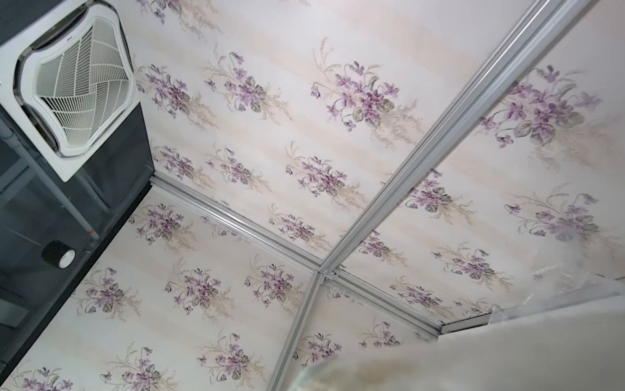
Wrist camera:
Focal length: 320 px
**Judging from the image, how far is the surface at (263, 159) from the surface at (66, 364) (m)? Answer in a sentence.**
The surface at (263, 159) and the surface at (66, 364) sit about 0.636m from each other.

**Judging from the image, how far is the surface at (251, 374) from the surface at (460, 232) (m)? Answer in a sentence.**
The surface at (251, 374) and the surface at (460, 232) sit about 0.600m from each other.

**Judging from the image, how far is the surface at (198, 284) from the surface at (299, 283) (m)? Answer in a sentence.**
The surface at (198, 284) and the surface at (299, 283) sit about 0.290m from each other.

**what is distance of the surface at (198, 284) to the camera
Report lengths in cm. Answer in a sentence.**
The surface at (198, 284) sits 85.8cm from the camera.

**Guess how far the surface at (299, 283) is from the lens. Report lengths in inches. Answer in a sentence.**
From the viewpoint of this photo, the surface at (299, 283) is 36.9in away.

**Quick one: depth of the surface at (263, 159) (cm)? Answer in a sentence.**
Measured from the camera, the surface at (263, 159) is 72.9cm away.

